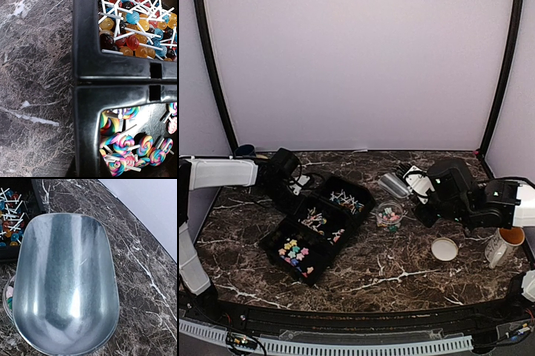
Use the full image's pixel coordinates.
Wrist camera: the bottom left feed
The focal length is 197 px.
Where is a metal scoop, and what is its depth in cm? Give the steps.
Location: (66, 284)
Endpoints: (12, 308), (118, 308)
Size in the image = 118 - 12 = 106 px
Actual size ~ 5.6 cm
Depth = focal length * actual size / size in the image = 197 * 5.6 / 106 = 10.4 cm
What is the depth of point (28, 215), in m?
0.342
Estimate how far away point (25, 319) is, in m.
0.096
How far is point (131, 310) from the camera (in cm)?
37.8
